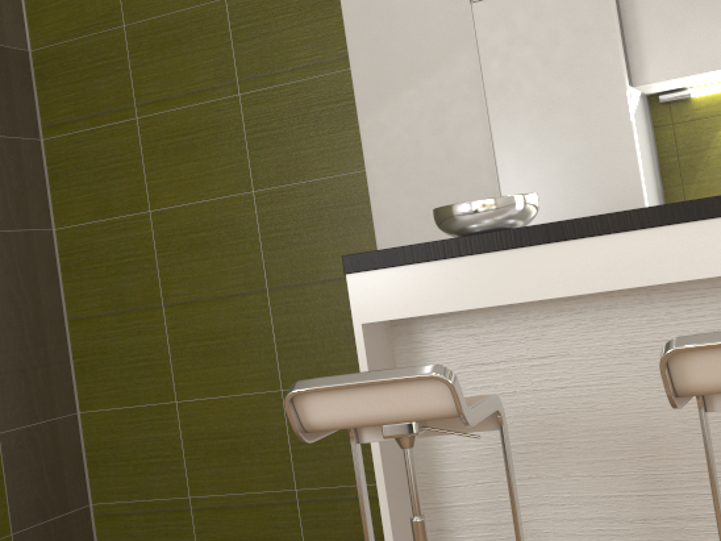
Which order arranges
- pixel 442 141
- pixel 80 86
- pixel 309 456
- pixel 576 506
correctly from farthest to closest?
pixel 80 86
pixel 309 456
pixel 442 141
pixel 576 506

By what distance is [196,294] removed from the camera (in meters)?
5.02

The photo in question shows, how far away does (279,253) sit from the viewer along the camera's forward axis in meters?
4.85

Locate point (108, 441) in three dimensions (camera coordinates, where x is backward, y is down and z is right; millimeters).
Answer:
(-5240, 763, -1126)

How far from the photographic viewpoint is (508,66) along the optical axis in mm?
4428

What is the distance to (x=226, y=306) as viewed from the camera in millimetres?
4965

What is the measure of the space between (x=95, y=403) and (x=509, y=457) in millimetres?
2866

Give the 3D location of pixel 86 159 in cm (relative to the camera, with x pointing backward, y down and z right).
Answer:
(-522, -50, -123)

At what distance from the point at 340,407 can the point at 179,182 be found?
262 cm

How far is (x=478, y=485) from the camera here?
3.35m

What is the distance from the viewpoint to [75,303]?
5277 mm

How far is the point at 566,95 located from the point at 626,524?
1.77 m

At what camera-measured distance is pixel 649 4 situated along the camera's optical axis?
4336mm

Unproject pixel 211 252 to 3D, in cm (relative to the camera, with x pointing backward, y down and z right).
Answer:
(-498, -8, -64)

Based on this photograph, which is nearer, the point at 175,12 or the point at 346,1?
the point at 346,1

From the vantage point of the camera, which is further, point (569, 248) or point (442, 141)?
point (442, 141)

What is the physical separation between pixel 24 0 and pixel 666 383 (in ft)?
13.0

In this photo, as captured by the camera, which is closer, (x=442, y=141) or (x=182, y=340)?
(x=442, y=141)

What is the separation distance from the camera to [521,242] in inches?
120

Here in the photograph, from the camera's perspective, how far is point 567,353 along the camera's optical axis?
3.23 m

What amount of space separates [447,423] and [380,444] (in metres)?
0.39

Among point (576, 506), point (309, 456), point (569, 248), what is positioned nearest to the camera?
point (569, 248)

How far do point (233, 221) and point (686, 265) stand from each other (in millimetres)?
2452
